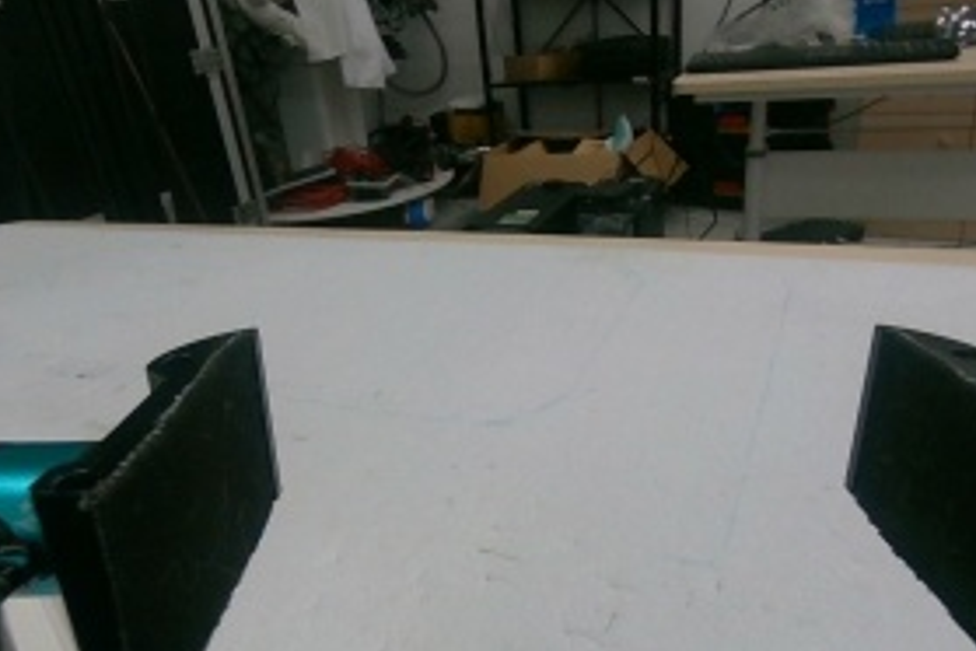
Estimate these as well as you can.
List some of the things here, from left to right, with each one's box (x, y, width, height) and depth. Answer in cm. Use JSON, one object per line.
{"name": "cardboard box", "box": [479, 133, 210, 77], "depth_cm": 253.5}
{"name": "cardboard box", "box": [504, 52, 77, 32], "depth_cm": 300.1}
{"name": "black keyboard", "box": [686, 38, 273, 36], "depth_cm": 125.5}

